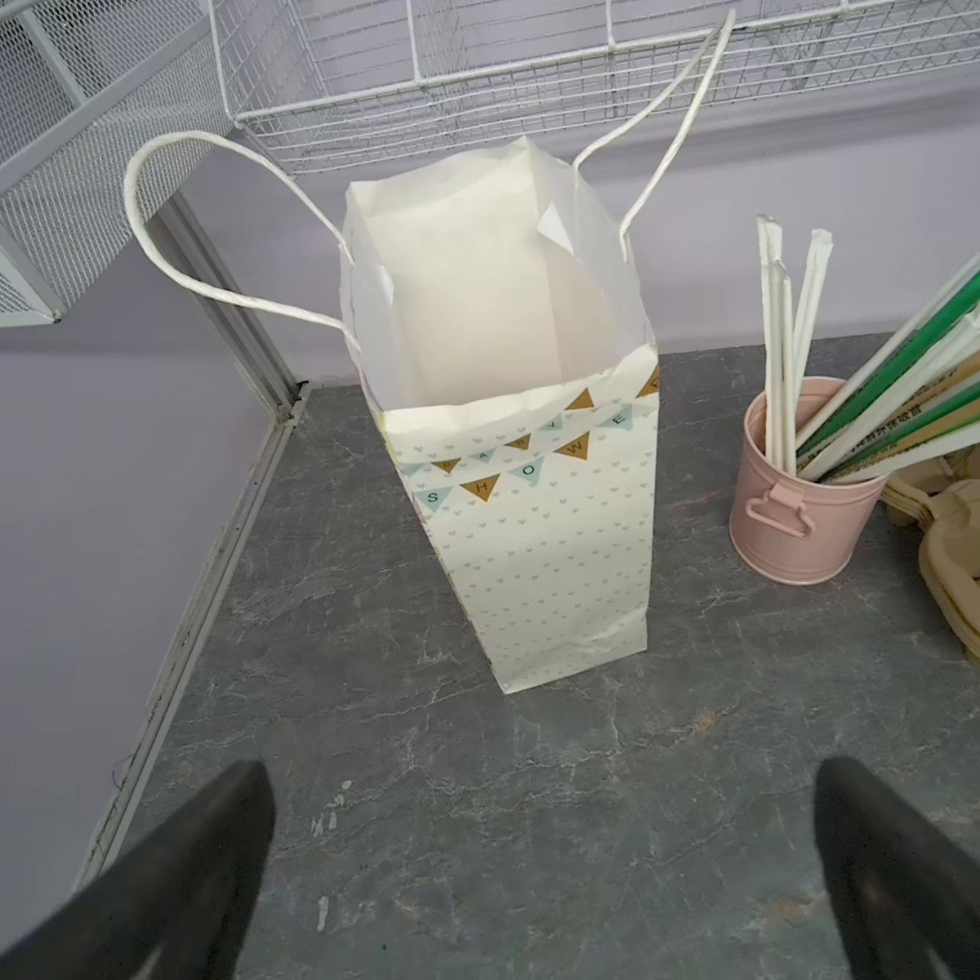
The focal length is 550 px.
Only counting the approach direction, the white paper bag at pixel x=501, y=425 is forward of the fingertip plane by 5.4 inches.
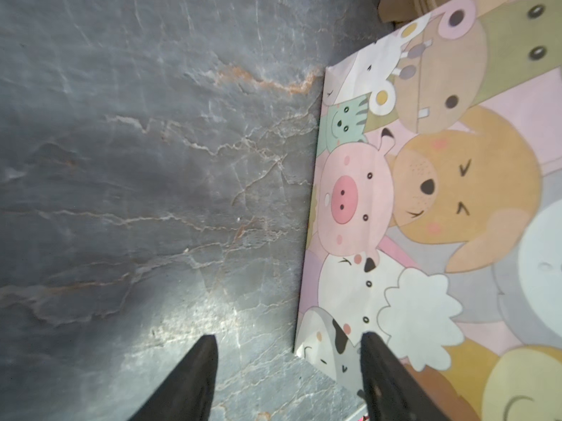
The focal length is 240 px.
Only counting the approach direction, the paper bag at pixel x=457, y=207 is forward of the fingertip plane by 1.5 inches.
